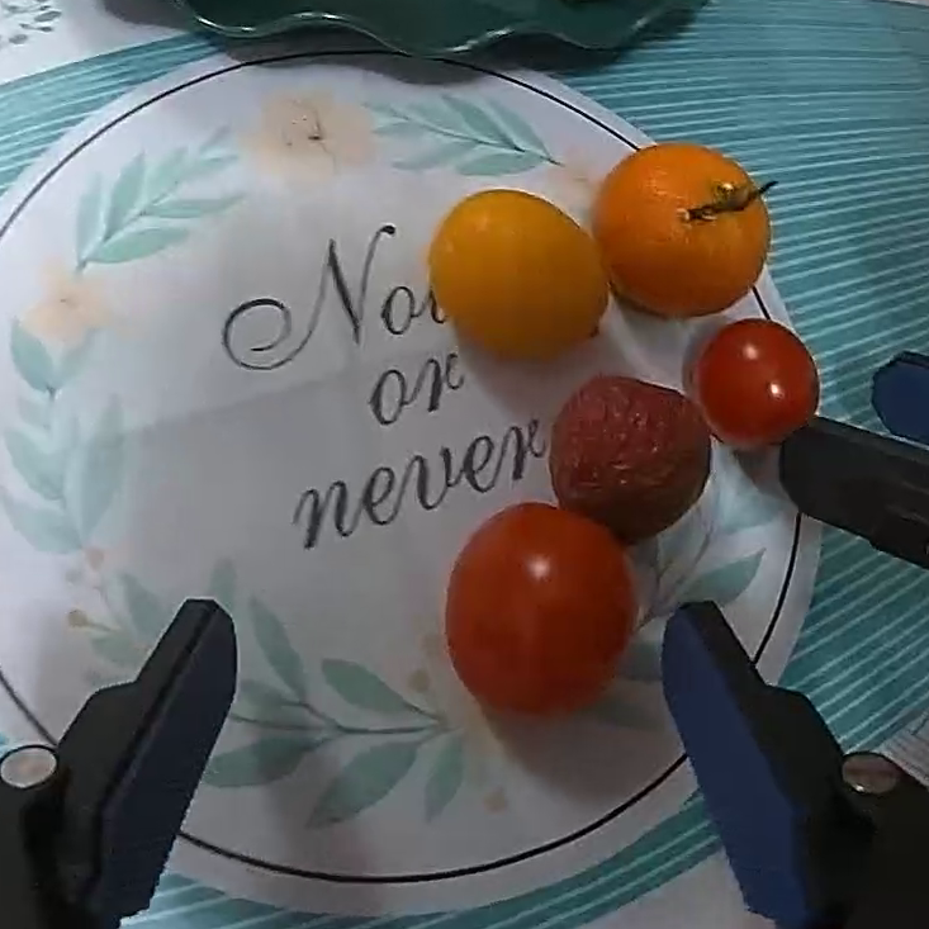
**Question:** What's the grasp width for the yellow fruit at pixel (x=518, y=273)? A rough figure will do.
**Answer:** 4 centimeters

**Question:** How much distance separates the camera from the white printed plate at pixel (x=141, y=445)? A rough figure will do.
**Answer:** 14 centimeters

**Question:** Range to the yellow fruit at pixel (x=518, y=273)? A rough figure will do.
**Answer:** 14 centimeters

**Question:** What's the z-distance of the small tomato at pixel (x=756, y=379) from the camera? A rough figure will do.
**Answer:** 15 centimeters

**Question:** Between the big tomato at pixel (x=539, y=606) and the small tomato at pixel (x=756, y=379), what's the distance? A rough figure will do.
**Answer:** 7 centimeters

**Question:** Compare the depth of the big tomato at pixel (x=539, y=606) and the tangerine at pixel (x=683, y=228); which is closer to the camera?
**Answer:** the big tomato

